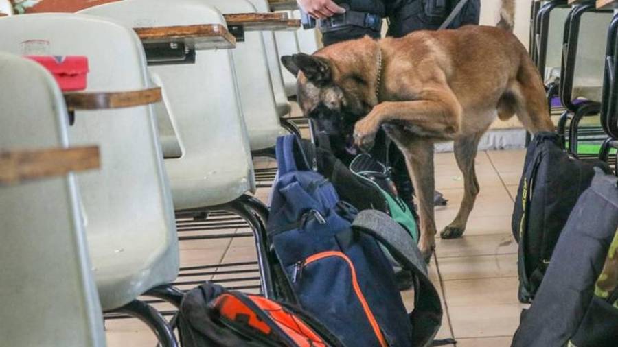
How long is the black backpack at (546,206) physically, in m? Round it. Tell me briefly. Maybe 0.5 m.
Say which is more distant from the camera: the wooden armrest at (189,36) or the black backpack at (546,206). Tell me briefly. The farther one is the black backpack.
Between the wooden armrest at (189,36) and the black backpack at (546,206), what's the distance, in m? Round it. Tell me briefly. 1.2 m
